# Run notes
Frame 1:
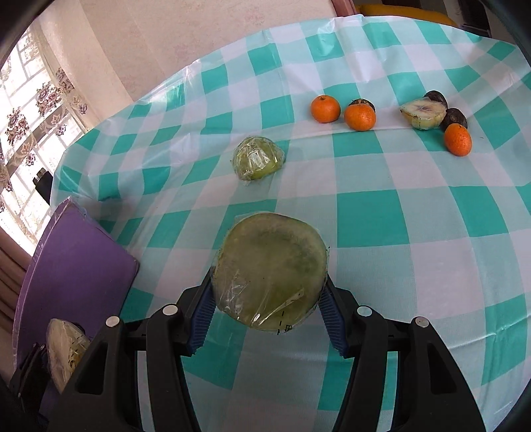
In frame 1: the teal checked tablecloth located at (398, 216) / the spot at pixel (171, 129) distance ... 42.2 cm
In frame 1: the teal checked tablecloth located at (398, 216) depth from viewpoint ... 13.9 cm
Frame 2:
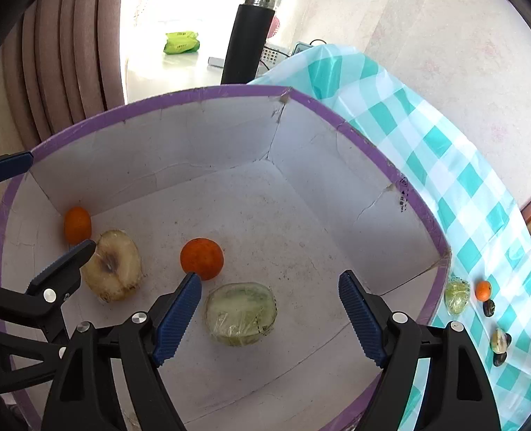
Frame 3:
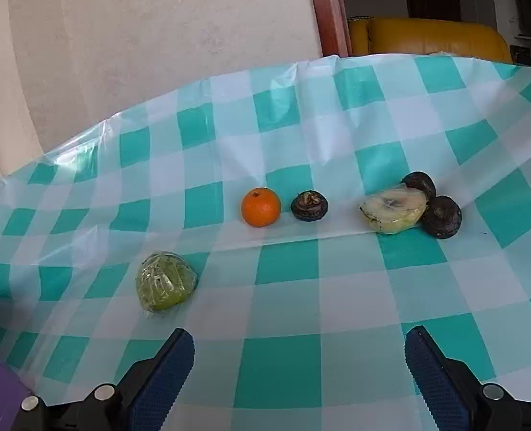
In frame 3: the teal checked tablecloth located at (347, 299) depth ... 21.4 cm
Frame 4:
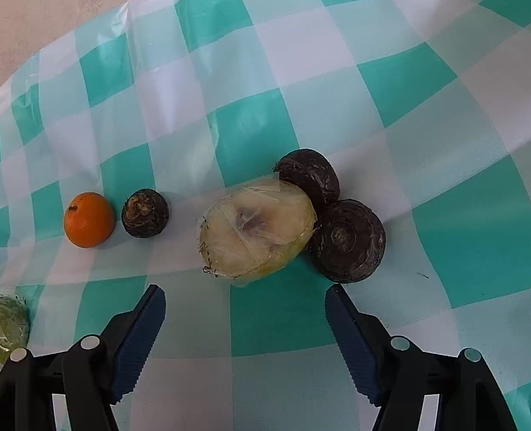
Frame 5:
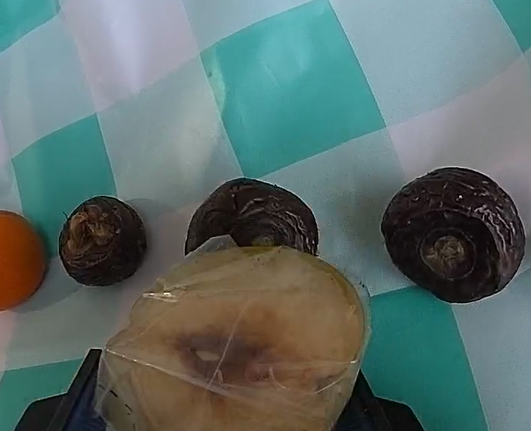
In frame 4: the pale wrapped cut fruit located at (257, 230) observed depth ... 13.1 cm
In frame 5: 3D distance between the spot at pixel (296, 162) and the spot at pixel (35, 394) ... 13.2 cm
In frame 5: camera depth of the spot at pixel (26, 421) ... 8.0 cm
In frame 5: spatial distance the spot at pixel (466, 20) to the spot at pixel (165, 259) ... 14.5 cm
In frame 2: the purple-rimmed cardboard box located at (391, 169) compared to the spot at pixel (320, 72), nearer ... the purple-rimmed cardboard box located at (391, 169)
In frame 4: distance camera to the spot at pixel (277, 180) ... 14.5 cm
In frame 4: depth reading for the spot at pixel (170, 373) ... 11.6 cm
